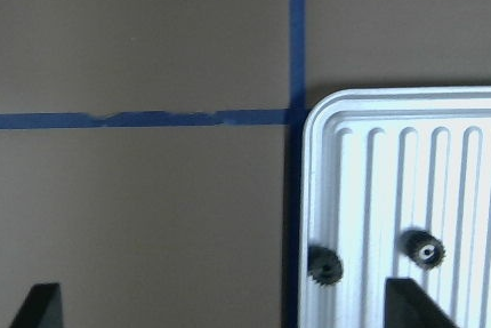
Does hugging the right side of the frame give less or more clearance from the ribbed silvery tray at pixel [445, 161] than hugging the left side?
Less.

If the gripper is at the image centre, which way, left or right, must it move in the image to get away from the ribbed silvery tray at pixel [445, 161]?
Left.

